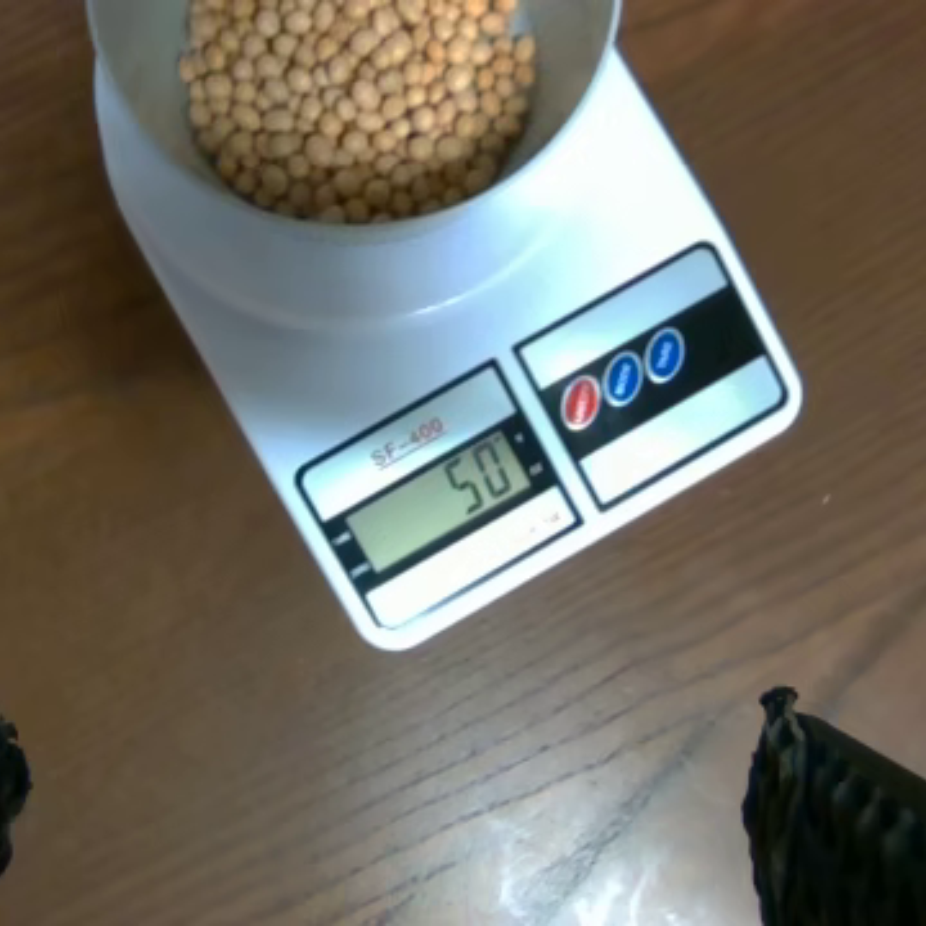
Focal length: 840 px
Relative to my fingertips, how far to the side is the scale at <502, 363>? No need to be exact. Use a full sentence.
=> Relative to the jaws, the side-to-side position of the scale at <502, 363> is 32 millimeters to the right.
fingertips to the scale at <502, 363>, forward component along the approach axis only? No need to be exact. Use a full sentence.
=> Ignoring sideways offset, the scale at <502, 363> is ahead of the fingertips along the tool axis by 160 millimeters.
